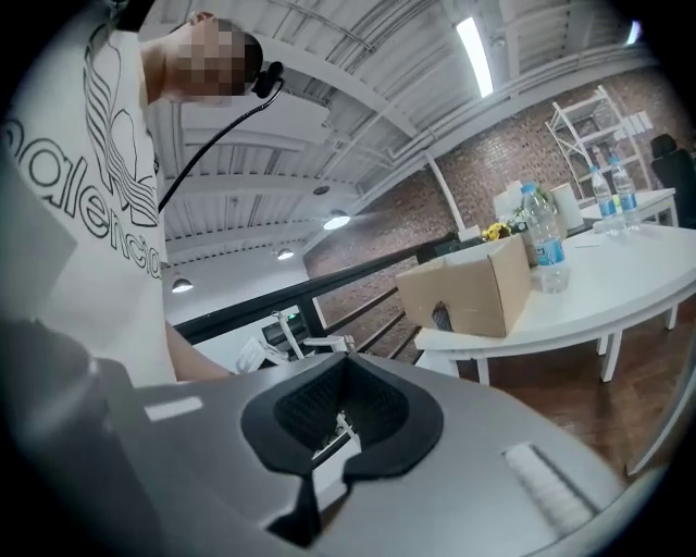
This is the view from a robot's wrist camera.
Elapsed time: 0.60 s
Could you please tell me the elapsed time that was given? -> The elapsed time given is 0.60 s.
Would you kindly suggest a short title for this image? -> Fisheye View of an Indoor Workspace
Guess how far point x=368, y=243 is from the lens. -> About 376 centimetres.
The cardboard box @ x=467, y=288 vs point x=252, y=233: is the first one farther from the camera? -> Nope.
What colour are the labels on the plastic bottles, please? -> Mostly blue
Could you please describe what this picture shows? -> A fisheye view from a gripper shows a person in a printed T-shirt beside a grey surface, with a cardboard box and plastic bottles on tables in a room with a brick wall.
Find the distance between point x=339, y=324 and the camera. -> About 73 centimetres.
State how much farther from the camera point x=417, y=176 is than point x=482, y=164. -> About 80 centimetres.
